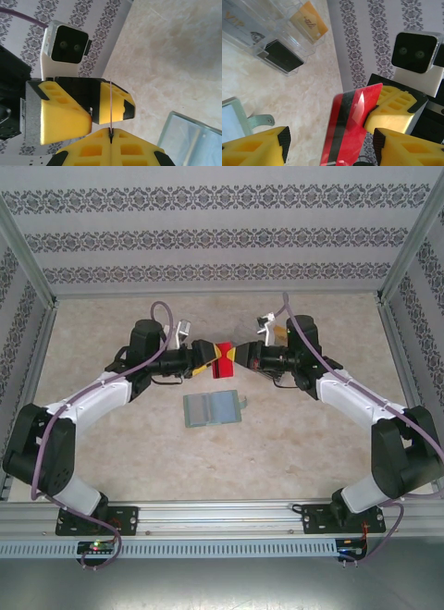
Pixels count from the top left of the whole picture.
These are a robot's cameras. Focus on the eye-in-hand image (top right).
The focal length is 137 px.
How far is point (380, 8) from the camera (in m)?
0.601
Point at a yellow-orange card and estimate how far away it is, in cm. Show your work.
Pixel: (313, 20)
Edges: (299, 32), (318, 15)
Size in pixels = sqrt((318 - 299)^2 + (32 - 15)^2) = 25 px
Real size: about 5.5 cm
Depth = focal length * real size / size in pixels = 137 * 5.5 / 25 = 30.1 cm
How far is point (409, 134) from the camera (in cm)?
12.9
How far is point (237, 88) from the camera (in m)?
0.232
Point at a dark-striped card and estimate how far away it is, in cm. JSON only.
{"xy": [341, 124], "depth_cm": 9.0}
